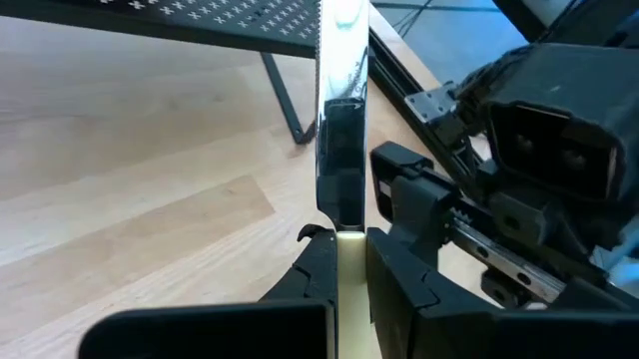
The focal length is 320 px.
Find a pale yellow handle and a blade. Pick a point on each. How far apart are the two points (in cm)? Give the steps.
Pale yellow handle: at (353, 312), depth ≈ 9.4 cm
Blade: at (342, 41), depth ≈ 9.4 cm
Offset across the image ≈ 7.9 cm
Depth offset = 9.4 − 9.4 = 0.0 cm
Total distance = √(offset across the image² + depth offset²) = √(7.9² + 0.0²) = 7.9 cm
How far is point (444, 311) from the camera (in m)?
0.056
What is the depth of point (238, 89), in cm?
38.1
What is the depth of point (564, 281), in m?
0.130
